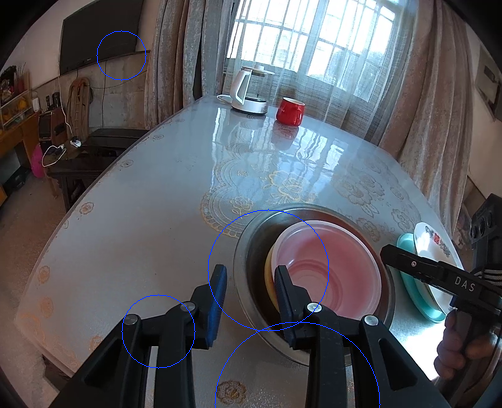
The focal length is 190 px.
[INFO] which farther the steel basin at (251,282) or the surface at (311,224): surface at (311,224)
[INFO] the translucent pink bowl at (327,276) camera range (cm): 20.1
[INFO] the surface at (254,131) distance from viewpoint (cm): 48.6
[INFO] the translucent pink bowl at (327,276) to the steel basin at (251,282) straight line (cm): 10.4
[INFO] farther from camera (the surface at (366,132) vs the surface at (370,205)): surface at (366,132)
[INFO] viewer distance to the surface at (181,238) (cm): 21.4
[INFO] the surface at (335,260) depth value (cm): 19.7
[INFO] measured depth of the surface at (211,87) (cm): 85.5
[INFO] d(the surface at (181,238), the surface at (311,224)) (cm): 14.5
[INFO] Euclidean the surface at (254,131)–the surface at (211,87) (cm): 64.4
